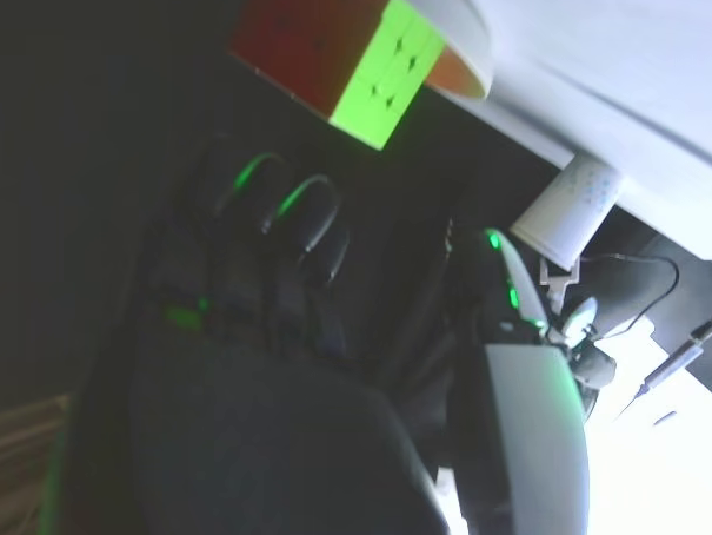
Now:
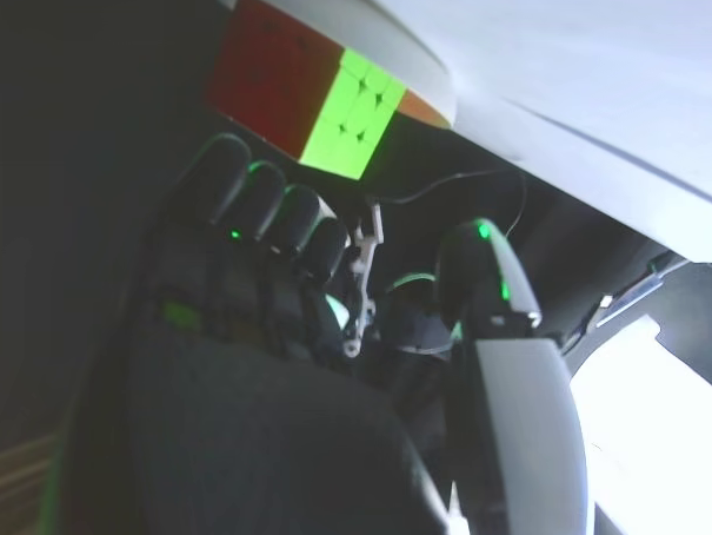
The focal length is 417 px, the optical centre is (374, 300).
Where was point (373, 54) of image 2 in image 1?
[423, 5]
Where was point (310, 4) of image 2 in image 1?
out of view
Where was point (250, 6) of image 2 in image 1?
out of view
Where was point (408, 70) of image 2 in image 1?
[456, 26]
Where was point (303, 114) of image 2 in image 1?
[337, 70]
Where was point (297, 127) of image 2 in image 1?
[329, 83]
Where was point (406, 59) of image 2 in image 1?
[455, 14]
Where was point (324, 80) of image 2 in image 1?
[362, 34]
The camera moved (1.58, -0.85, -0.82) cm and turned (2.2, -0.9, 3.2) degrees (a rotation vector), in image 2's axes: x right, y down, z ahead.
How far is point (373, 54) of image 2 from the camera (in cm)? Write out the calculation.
Same point in image 1: (423, 5)
Lens distortion: too large to triangulate
Depth by eye ≈ 16.9 cm
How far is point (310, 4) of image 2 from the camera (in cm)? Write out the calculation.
Same point in image 1: out of view, so can't triangulate
Depth by eye ≈ 15.6 cm
